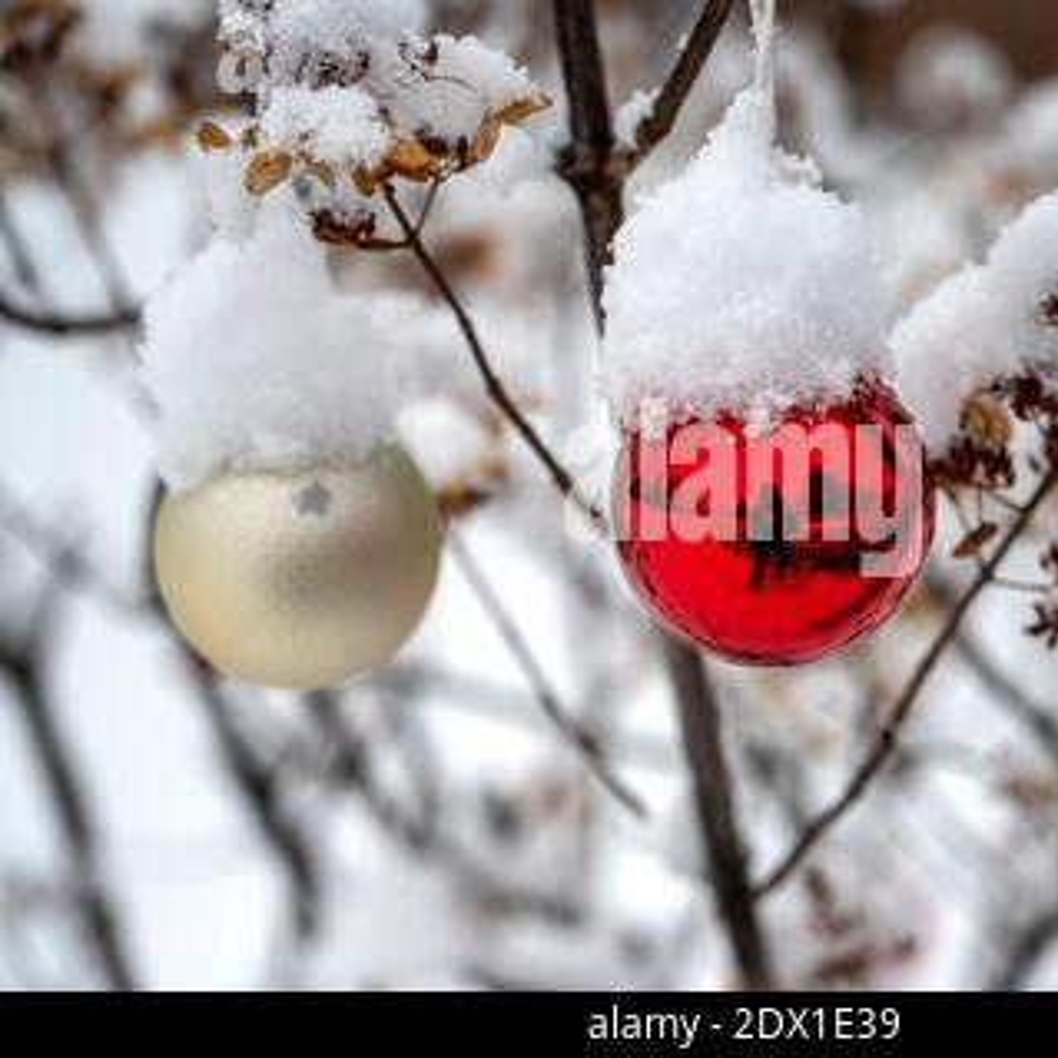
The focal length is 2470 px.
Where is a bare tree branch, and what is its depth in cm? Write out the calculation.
Position in the image: (485, 363)
Edge pixels: (386, 187), (592, 522)
Span in the image = √((592 − 386)² + (522 − 187)²) = 393 px
Actual span ≈ 8.0 cm
Depth = focal length × actual span ÷ span in the image = 2470 × 8.0 ÷ 393 = 50.3 cm
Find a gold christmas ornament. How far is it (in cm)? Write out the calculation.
Position in the image: (300, 568)
Edge pixels: (160, 592), (439, 542)
Span in the image = √((439 − 160)² + (592 − 542)²) = 283 px
Actual span ≈ 5.7 cm
Depth = focal length × actual span ÷ span in the image = 2470 × 5.7 ÷ 283 = 49.7 cm
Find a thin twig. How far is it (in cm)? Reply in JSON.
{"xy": [943, 635], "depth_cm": 49.0}
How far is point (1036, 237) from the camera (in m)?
0.48
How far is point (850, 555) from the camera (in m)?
0.43
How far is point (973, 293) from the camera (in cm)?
48.6
